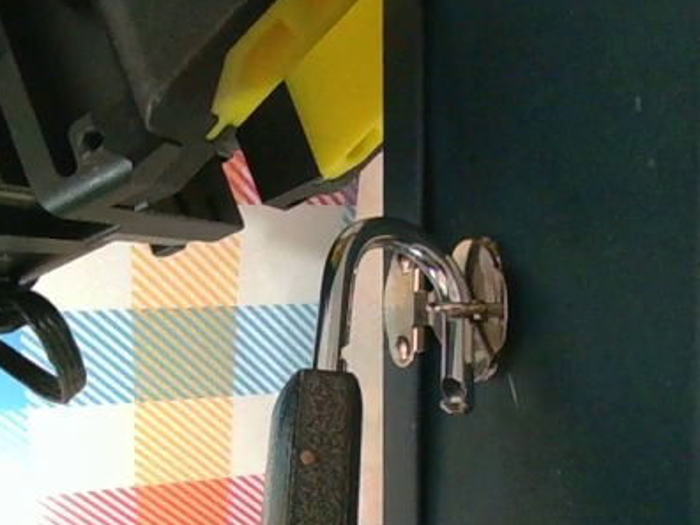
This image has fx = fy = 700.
what is distance of the padlock seen at (317, 486) to the camera The padlock seen at (317, 486) sits about 8.2 centimetres away.
How far does point (55, 193) lie from the point of view of this shot? I'd estimate 9.5 centimetres.
Answer this for the image: point (310, 497) closer to the camera than point (287, 191)? Reply YES or NO. YES
Find the depth of point (48, 281). Point (48, 281) sits about 52.2 centimetres away.
